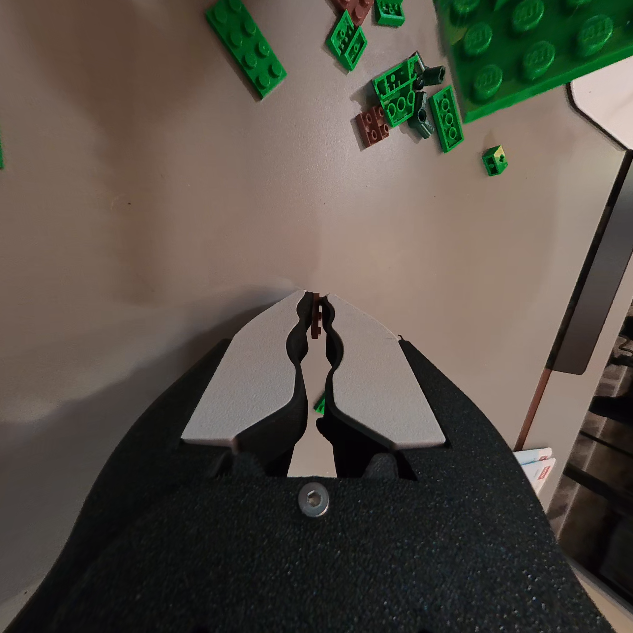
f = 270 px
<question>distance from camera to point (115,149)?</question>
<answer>Depth: 10.3 cm.</answer>
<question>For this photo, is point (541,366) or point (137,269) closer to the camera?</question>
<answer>Point (137,269), I think.</answer>
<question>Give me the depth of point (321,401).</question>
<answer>The depth is 17.2 cm.</answer>
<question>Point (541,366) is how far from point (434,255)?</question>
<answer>About 22.1 cm, straight-line.</answer>
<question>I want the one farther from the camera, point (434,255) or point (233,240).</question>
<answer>That's point (434,255).</answer>
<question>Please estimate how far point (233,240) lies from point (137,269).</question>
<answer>It's about 4.3 cm.</answer>
